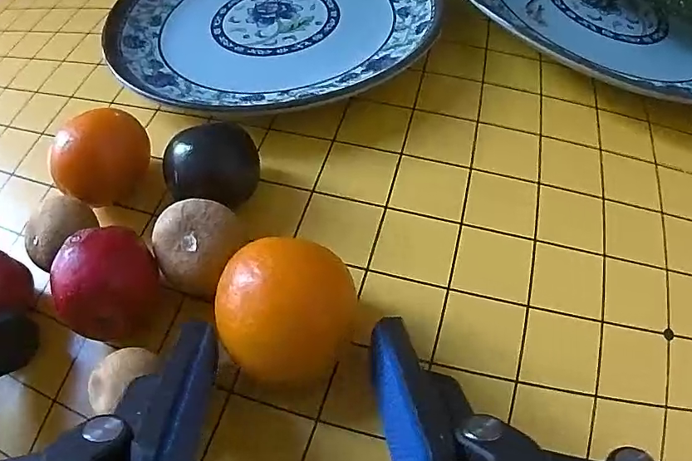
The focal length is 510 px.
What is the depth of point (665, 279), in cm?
12.8
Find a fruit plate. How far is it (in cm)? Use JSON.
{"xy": [292, 16], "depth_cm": 21.4}
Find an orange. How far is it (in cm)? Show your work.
Position in the image: (287, 301)
Opposite edges: (266, 382), (301, 240)
Size in the image = √((301 - 266)² + (382 - 240)²) = 146 px
Physical size ≈ 3.3 cm
Depth = focal length · physical size / size in the image = 510 · 3.3 / 146 = 11.5 cm
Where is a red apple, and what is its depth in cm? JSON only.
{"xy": [103, 271], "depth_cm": 11.8}
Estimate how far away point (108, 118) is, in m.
0.152
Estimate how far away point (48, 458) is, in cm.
6.7
